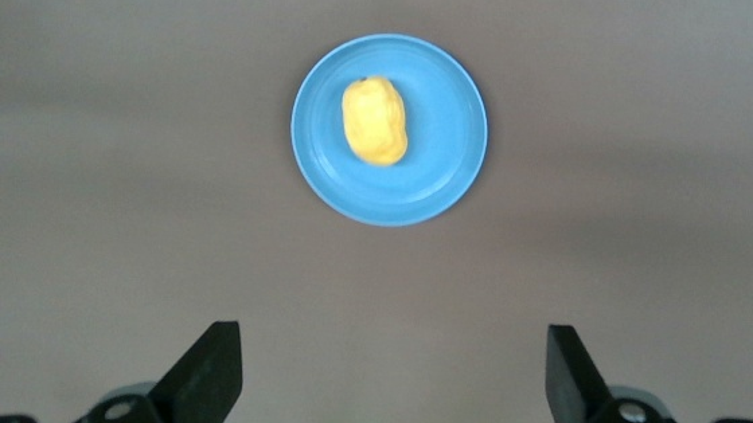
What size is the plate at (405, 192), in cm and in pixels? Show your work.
True size: about 20.0 cm
Edge pixels: (292, 129), (487, 129)
Size in pixels = 487 - 292 = 195 px
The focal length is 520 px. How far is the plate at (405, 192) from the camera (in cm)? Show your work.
Depth = focal length * true size / size in pixels = 520 * 20.0 / 195 = 53.3 cm
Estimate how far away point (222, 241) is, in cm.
58.1
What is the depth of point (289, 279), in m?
0.591
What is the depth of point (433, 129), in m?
0.542
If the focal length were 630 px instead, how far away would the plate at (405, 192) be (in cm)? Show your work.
Depth = focal length * true size / size in pixels = 630 * 20.0 / 195 = 64.6 cm
